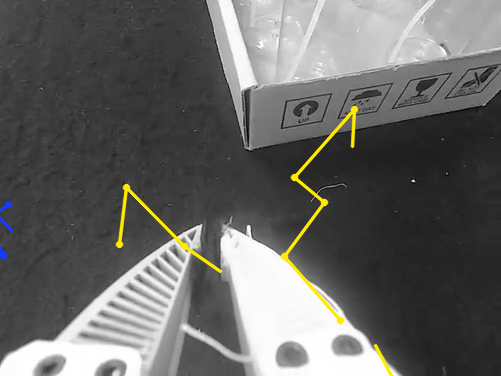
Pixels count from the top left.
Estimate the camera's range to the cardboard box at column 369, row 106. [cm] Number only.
19.0

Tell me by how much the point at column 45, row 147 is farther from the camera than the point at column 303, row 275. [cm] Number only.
4.3

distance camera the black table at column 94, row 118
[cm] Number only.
22.8

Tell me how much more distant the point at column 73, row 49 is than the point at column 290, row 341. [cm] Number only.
18.2

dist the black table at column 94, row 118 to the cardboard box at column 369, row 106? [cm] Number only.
16.6

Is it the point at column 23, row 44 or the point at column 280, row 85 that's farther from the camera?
point at column 23, row 44

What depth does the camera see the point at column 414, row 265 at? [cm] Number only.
17.5

